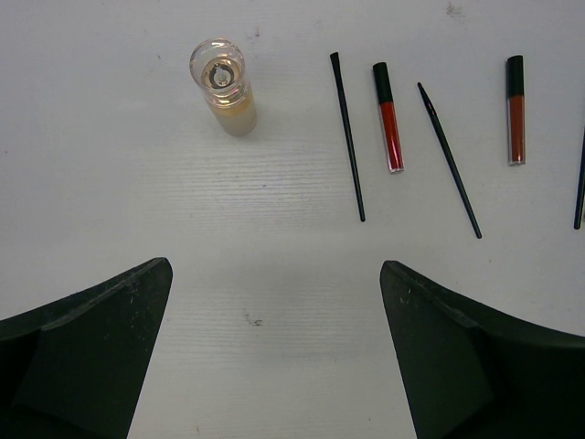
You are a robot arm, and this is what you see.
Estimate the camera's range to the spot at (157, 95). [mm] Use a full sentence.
The spot at (157, 95) sits 335 millimeters from the camera.
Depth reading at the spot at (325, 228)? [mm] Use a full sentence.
The depth of the spot at (325, 228) is 340 millimeters.
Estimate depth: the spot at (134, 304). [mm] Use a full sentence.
The spot at (134, 304) appears at a camera distance of 116 millimeters.
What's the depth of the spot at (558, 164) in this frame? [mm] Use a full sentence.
The estimated depth of the spot at (558, 164) from the camera is 346 millimeters.
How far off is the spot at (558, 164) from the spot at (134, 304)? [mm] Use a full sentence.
Taking depth into account, the spot at (134, 304) and the spot at (558, 164) are 400 millimeters apart.
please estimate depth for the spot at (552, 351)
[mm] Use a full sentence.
In this image, the depth of the spot at (552, 351) is roughly 53 millimeters.
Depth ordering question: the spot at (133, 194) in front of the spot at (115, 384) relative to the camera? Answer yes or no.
No
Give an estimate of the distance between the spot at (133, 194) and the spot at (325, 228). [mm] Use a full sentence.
The segment joining the spot at (133, 194) and the spot at (325, 228) has a length of 184 millimeters.
